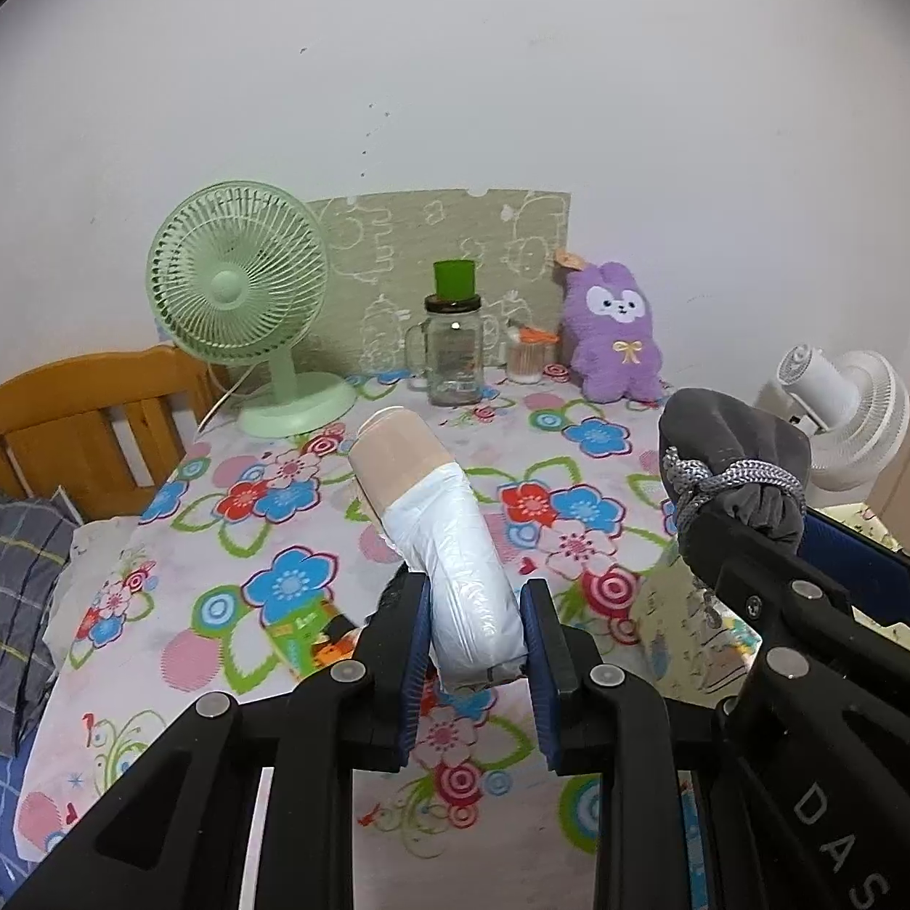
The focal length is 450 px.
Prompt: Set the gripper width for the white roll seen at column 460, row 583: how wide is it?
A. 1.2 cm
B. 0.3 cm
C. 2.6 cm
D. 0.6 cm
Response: C

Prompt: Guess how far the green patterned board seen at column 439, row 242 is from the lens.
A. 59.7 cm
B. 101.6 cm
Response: A

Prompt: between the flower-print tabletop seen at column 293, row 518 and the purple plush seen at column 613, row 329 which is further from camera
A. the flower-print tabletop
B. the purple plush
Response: B

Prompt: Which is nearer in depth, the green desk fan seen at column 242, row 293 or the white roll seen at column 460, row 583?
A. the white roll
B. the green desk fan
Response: A

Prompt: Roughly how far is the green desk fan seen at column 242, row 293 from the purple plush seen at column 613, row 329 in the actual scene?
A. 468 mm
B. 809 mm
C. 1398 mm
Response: A

